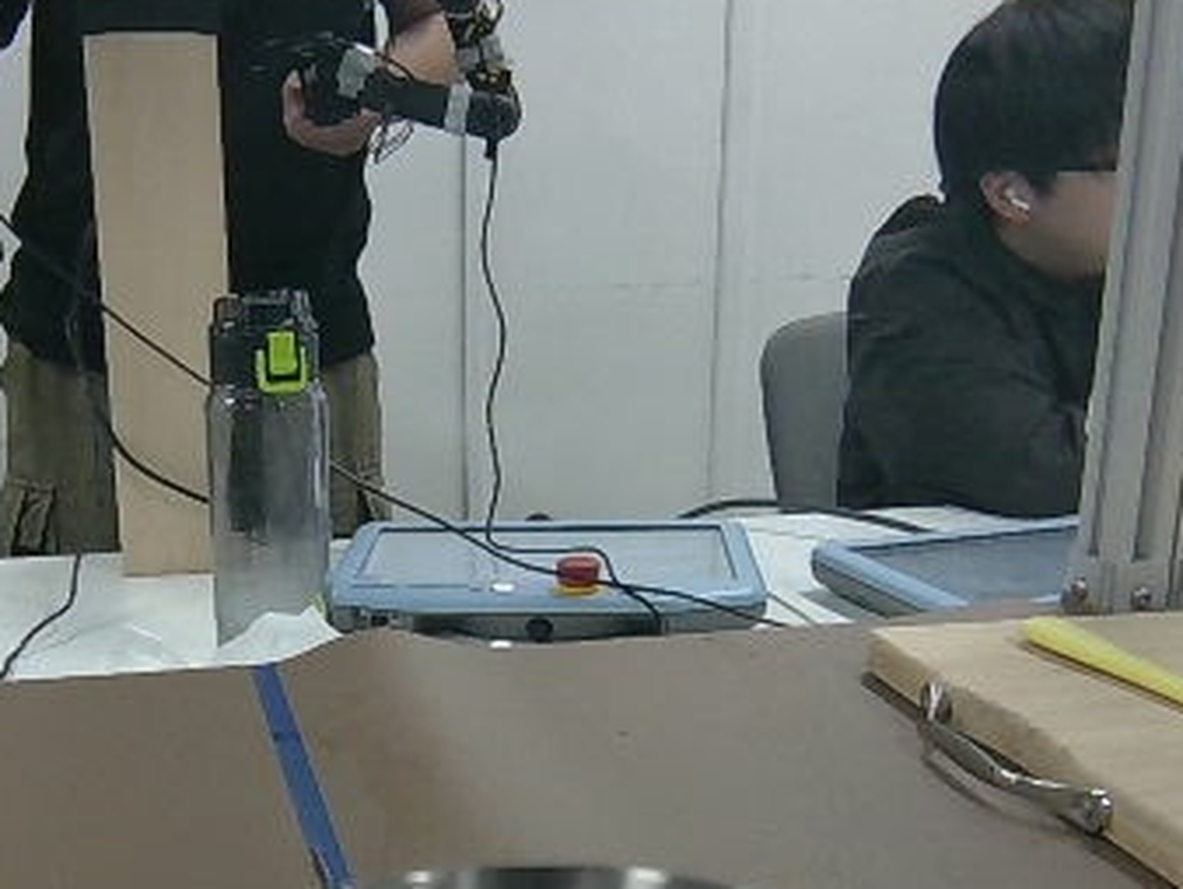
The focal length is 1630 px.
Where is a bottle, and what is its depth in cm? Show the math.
Position in the image: (267, 404)
Edges: (212, 468), (327, 463)
Size in pixels = sqrt((327 - 212)**2 + (468 - 463)**2) = 115 px
True size ~ 6.5 cm
Depth = focal length * true size / size in pixels = 1630 * 6.5 / 115 = 92.1 cm
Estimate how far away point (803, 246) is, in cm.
266.2
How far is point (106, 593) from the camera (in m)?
1.222
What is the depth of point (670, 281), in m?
2.633
